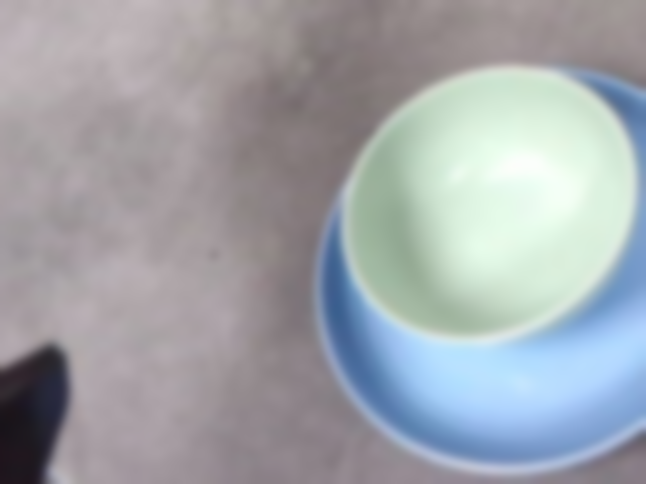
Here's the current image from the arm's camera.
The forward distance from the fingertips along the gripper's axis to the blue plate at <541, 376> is 7.9 in.
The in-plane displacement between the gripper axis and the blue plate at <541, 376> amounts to 3.2 in right and 5.6 in down.
